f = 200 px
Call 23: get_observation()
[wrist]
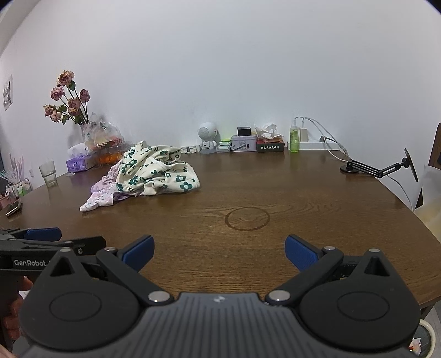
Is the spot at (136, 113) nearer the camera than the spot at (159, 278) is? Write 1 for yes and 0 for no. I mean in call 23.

0

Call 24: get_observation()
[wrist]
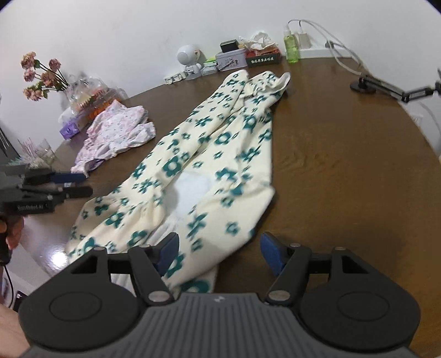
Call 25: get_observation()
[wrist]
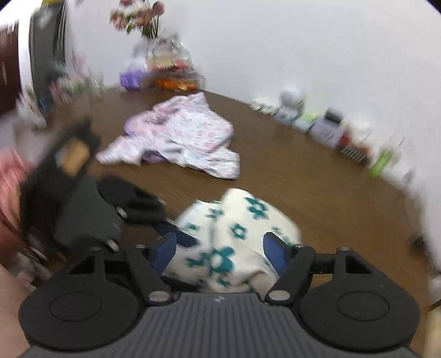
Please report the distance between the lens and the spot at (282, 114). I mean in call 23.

0.800m.

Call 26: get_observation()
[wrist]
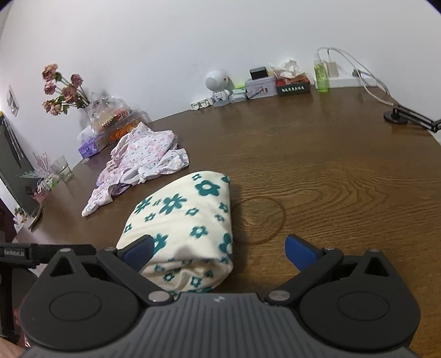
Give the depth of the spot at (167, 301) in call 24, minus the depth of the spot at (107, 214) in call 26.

-0.333m.

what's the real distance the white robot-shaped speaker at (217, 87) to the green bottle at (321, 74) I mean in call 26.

0.359m.

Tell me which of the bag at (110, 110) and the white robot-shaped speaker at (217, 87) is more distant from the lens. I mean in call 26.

The bag.

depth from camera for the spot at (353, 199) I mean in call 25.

0.396m.

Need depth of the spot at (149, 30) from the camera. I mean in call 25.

0.731m.

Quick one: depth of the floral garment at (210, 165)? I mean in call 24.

0.288m.

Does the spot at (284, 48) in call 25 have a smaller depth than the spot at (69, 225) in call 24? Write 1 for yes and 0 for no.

0

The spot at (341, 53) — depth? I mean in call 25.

0.476m.

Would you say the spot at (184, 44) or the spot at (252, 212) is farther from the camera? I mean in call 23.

The spot at (184, 44).

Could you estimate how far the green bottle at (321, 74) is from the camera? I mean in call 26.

0.498m.

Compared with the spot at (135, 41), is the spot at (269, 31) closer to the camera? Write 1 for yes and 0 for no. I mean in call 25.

1

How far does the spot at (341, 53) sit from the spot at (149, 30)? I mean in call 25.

0.829m.

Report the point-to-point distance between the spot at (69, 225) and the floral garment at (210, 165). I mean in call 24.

0.307m.

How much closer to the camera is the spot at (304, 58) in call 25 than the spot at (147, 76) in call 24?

0.213m.

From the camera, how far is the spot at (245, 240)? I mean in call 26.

0.232m.

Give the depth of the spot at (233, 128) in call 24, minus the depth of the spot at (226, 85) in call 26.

-0.365m.

